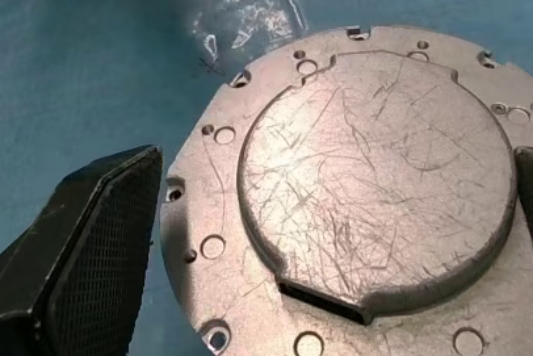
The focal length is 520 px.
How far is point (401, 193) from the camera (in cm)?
9.3
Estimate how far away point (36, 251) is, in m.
0.065
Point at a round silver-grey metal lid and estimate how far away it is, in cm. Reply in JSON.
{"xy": [348, 255], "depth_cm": 8.7}
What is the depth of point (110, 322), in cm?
7.6
